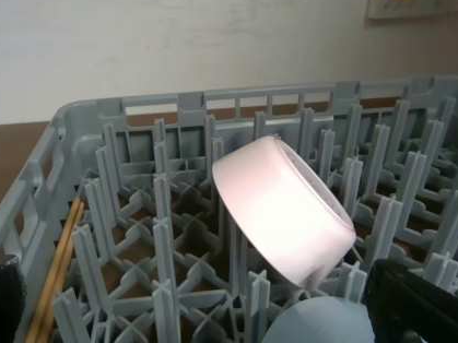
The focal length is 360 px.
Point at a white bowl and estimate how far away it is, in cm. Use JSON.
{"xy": [292, 217], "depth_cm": 22.0}
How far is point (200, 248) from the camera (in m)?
0.321
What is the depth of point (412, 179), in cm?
31.2
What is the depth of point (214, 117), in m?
0.443
